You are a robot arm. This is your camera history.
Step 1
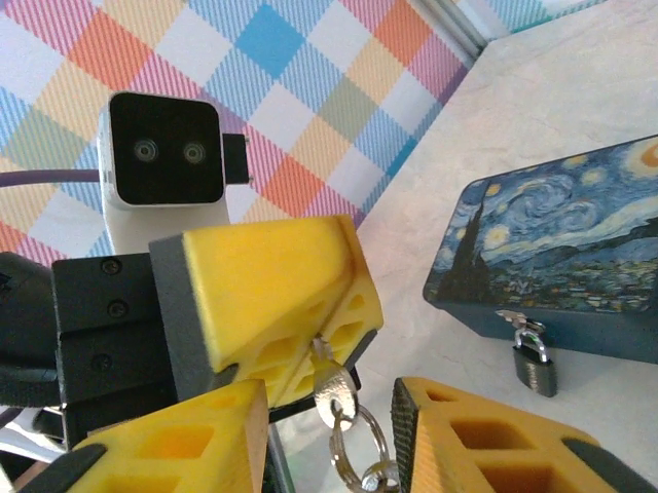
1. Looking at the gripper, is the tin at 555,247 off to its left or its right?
right
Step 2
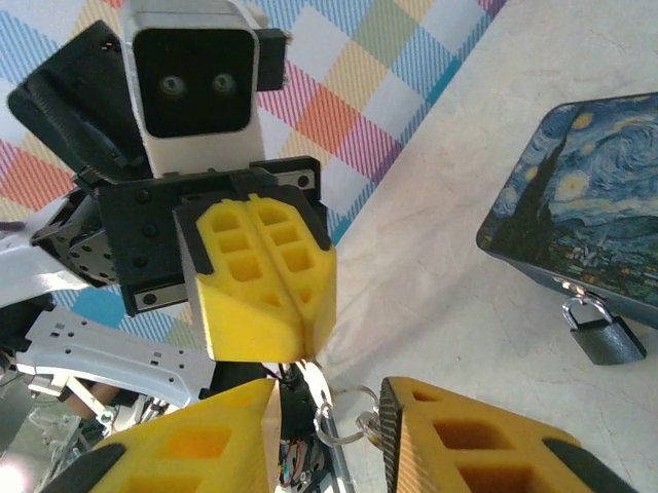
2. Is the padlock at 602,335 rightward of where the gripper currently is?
yep
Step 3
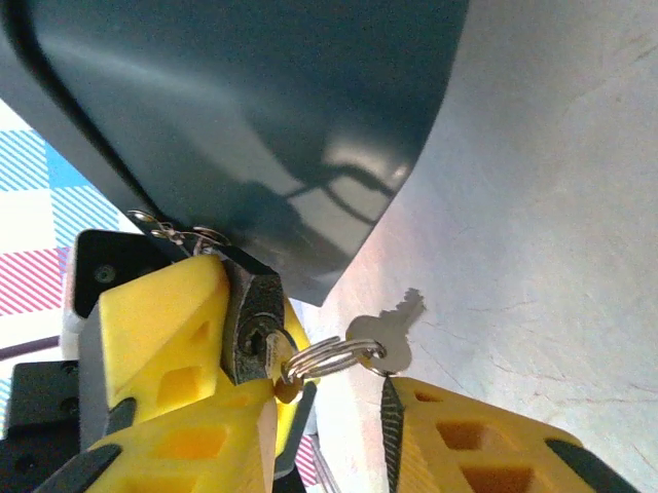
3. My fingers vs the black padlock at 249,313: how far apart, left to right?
left by 2 centimeters
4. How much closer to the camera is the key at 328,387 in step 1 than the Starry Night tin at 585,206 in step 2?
15 centimeters
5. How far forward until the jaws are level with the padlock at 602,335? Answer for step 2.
approx. 14 centimeters
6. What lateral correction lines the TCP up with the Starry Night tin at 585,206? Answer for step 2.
right by 16 centimeters
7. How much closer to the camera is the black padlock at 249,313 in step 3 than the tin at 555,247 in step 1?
17 centimeters
